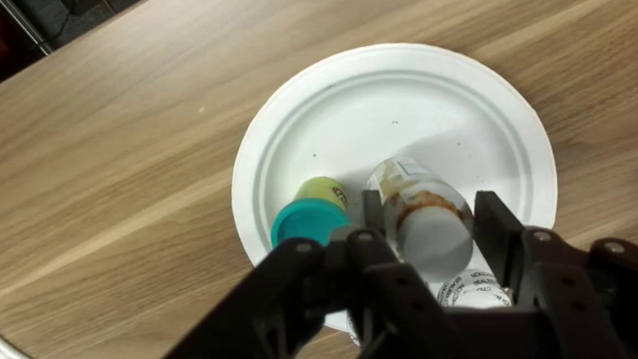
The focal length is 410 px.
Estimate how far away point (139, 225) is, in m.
0.31
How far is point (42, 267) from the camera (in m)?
0.32
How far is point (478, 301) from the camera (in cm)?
22.5
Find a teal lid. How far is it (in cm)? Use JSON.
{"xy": [307, 220], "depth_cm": 24.6}
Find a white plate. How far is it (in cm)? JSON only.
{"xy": [389, 100], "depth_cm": 27.0}
